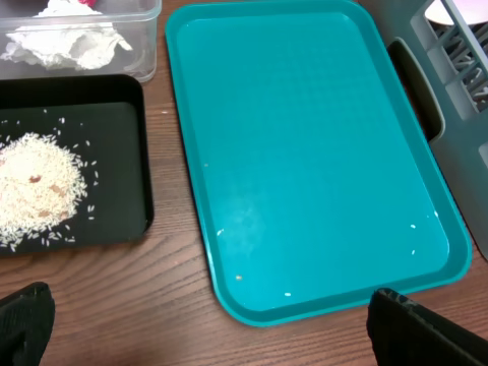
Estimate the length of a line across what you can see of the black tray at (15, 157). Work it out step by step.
Physical size ≈ 18.1 cm
Endpoints: (12, 81), (20, 253)
Apparent size = √((20 − 12)² + (253 − 81)²) = 172 px
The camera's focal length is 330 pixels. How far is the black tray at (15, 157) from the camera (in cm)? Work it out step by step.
Distance from the camera = focal length × physical size / apparent size = 330 × 18.1 / 172 = 34.7 cm
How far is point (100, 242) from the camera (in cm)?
33.7
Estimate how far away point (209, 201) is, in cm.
36.7
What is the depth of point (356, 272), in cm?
36.0
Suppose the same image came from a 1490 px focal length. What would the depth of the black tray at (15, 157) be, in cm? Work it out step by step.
Distance from the camera = focal length × physical size / apparent size = 1490 × 18.1 / 172 = 156.8 cm
